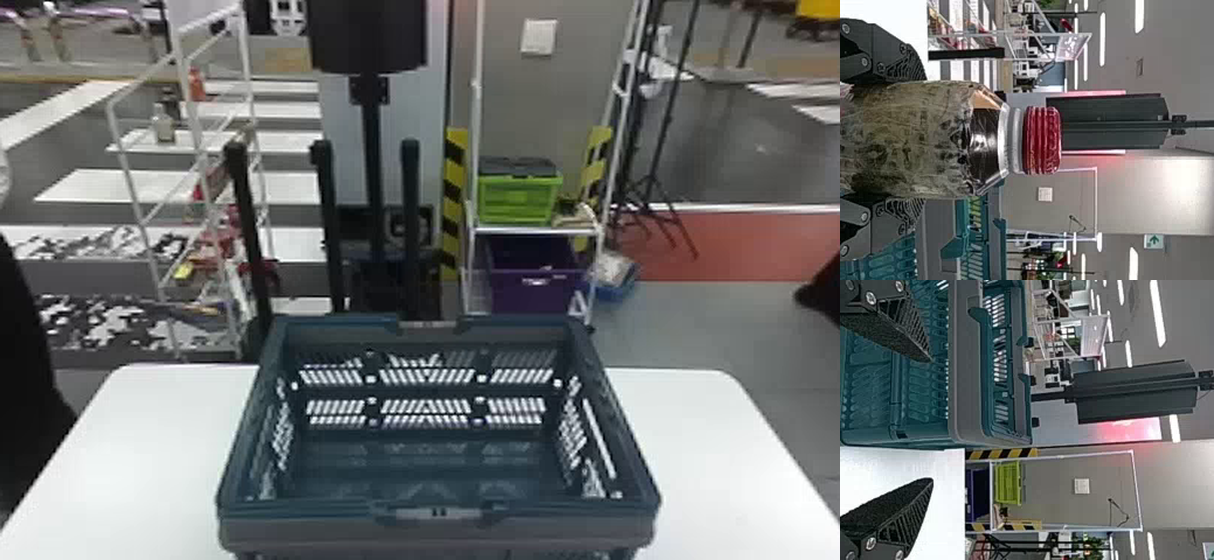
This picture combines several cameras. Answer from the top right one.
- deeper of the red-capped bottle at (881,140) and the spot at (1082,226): the spot at (1082,226)
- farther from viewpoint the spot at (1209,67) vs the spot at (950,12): the spot at (950,12)
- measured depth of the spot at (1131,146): 5.2 ft
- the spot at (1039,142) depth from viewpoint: 0.5 ft
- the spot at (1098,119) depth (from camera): 4.9 ft
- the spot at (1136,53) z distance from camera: 14.0 ft
